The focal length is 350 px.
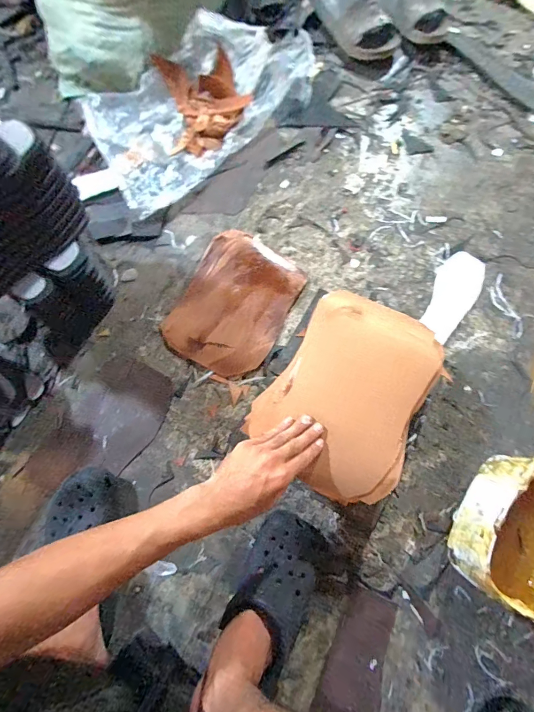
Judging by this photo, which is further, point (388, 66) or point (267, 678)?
point (388, 66)

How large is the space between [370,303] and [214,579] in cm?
48.8

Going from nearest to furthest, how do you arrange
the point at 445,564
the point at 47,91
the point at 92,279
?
the point at 445,564 < the point at 92,279 < the point at 47,91

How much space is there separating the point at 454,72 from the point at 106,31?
79.2 cm

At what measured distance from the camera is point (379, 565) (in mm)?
562

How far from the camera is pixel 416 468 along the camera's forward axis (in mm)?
595

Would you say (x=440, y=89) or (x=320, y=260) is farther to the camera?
(x=440, y=89)

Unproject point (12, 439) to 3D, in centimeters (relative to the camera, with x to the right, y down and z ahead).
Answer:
(-46.9, 15.2, 68.1)

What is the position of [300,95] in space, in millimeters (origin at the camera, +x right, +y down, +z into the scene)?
(74, -566, 745)

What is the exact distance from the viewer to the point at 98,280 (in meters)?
0.677

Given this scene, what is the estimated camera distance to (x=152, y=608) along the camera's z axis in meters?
0.549

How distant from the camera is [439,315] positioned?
2.146 ft

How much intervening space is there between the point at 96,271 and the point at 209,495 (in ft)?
1.570

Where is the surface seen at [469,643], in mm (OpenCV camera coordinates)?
(297, 418, 522)

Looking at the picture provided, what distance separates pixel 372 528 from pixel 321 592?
4.81 inches

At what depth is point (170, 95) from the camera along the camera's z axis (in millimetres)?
821

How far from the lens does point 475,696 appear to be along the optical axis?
0.504 metres

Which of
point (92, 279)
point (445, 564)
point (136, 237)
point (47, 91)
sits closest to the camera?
point (445, 564)

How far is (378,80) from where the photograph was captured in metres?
0.796

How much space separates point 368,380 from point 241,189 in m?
0.497

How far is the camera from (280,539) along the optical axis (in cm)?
53.6

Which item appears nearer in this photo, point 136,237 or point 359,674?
point 359,674

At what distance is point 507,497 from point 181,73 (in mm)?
1045
